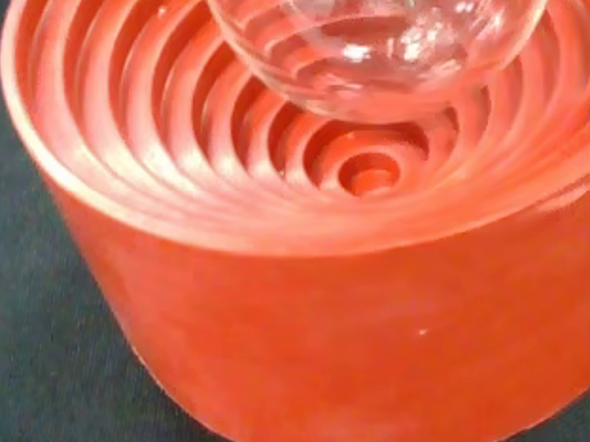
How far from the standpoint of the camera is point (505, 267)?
5.31 inches

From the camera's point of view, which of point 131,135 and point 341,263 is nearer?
point 341,263

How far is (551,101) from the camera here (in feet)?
0.512

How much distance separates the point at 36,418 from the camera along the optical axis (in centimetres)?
18.0

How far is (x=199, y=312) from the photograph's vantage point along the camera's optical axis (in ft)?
0.473

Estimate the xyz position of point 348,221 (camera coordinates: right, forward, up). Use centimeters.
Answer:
(0.6, 13.8, 0.0)

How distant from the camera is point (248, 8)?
15.1 centimetres

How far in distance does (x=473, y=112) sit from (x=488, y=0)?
2.2 centimetres

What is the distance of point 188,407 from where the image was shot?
0.565 feet

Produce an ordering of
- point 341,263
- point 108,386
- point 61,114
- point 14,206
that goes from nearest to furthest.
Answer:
point 341,263
point 61,114
point 108,386
point 14,206

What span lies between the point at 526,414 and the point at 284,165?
50mm

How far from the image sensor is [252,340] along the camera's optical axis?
145 millimetres

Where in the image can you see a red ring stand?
[352, 242]

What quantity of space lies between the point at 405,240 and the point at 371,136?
5.1 centimetres

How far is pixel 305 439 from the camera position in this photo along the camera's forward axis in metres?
0.162

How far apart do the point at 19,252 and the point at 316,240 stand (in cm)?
8.8

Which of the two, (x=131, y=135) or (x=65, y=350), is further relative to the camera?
(x=65, y=350)

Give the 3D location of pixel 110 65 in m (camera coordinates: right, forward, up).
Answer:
(-0.027, 0.168, 0.023)
